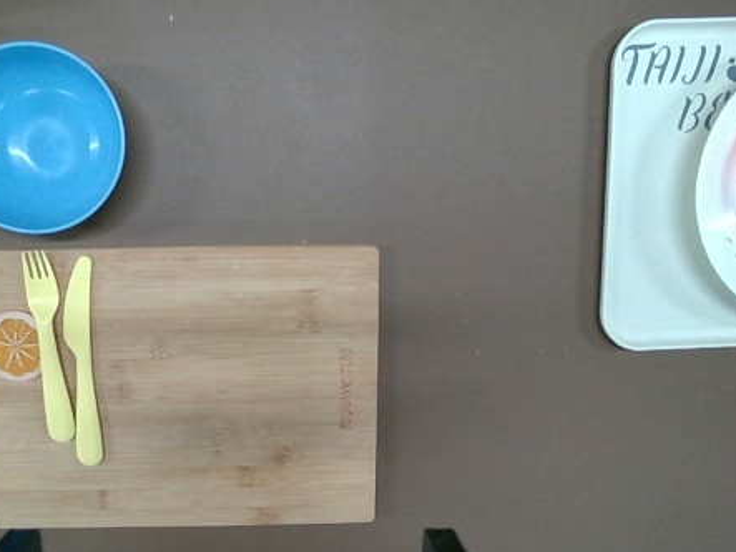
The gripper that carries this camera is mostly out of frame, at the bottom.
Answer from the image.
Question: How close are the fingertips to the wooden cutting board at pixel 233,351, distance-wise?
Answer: 36.3 centimeters

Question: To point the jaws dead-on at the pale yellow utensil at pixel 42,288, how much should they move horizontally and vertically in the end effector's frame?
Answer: left by 17.5 centimeters, up by 4.1 centimeters

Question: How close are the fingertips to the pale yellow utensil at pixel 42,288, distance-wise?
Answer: 39.5 centimeters

